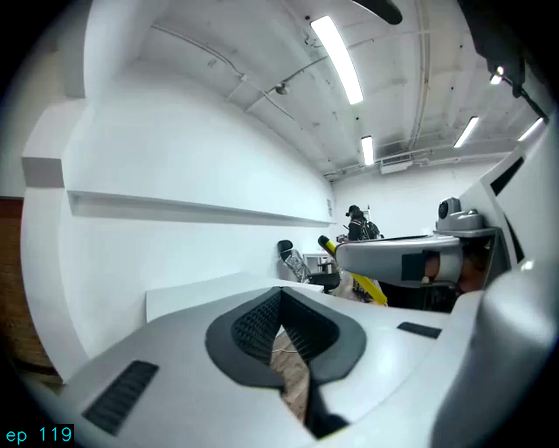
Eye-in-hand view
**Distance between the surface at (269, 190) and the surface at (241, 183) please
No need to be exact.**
Approximately 0.5m.

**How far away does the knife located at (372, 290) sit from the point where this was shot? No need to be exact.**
Approximately 0.1m.

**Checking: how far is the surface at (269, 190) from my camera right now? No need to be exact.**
Approximately 1.8m.

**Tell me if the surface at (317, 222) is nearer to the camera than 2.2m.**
No.

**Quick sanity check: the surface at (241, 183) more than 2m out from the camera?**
No.

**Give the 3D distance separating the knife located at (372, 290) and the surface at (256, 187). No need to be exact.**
Approximately 1.6m.

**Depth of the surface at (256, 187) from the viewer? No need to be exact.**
Approximately 1.6m.

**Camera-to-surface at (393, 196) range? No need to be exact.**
Approximately 3.4m.

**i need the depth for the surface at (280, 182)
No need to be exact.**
Approximately 2.1m.

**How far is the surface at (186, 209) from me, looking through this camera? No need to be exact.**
Approximately 1.1m.

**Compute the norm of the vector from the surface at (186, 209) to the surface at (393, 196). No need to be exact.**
Approximately 5.1m.

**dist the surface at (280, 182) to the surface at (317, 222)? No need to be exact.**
Approximately 1.6m.

